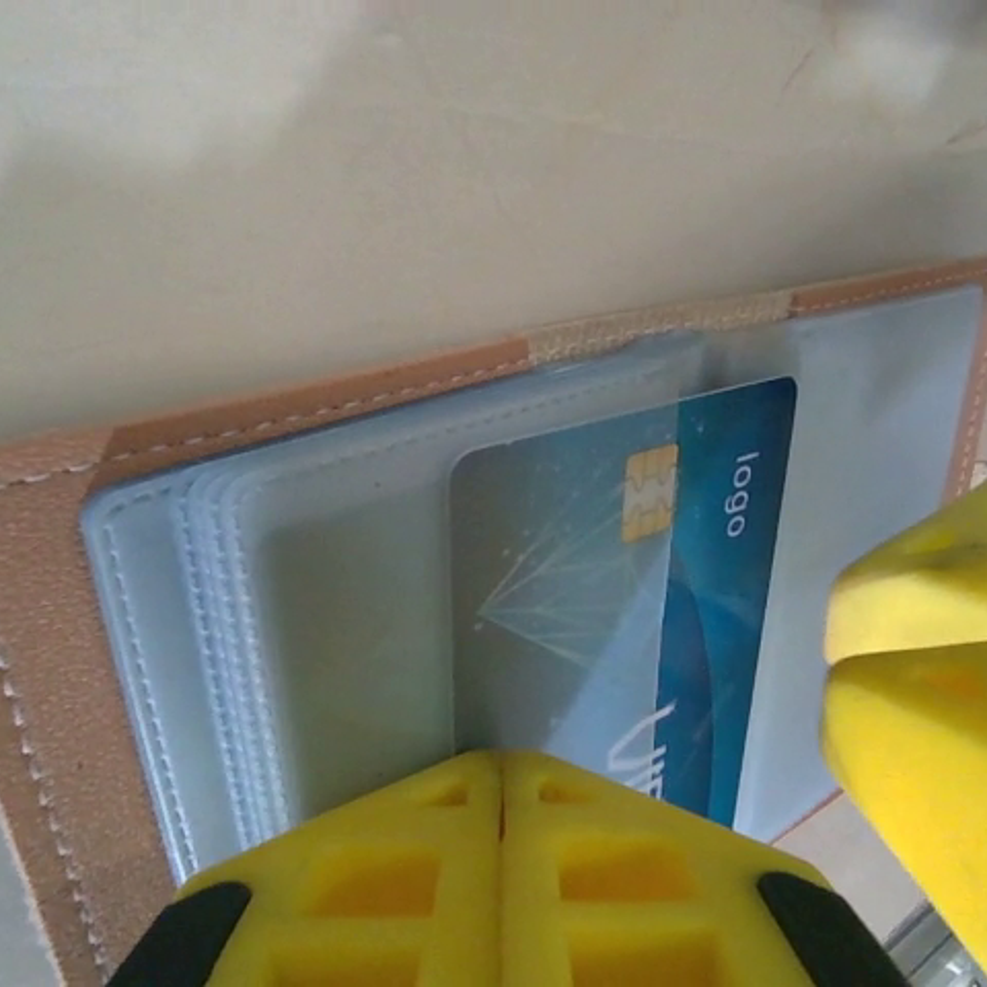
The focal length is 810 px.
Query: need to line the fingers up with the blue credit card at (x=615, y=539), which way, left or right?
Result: Right, judging by the image.
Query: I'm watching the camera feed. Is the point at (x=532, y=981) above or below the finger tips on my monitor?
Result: In the picture, the point at (x=532, y=981) is below the finger tips.
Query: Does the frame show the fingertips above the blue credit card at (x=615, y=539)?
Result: No.
